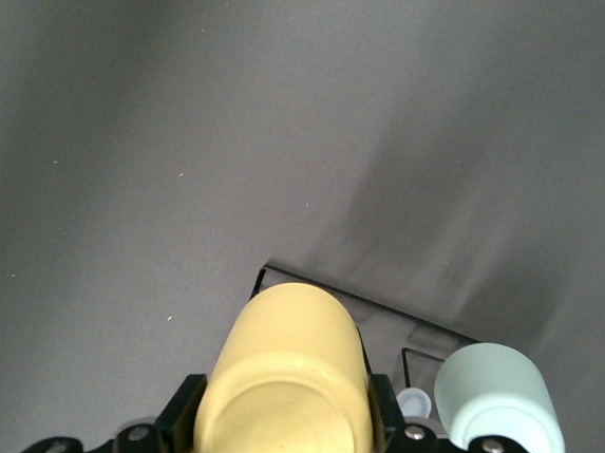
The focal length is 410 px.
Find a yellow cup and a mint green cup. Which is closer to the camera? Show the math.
Yellow cup: at (287, 401), depth ≈ 13.3 cm
Mint green cup: at (498, 408), depth ≈ 21.0 cm
Comparison: 13.3 < 21.0
Closer to the camera: yellow cup
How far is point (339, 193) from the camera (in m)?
0.348
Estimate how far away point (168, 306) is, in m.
0.371
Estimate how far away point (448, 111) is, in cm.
33.4
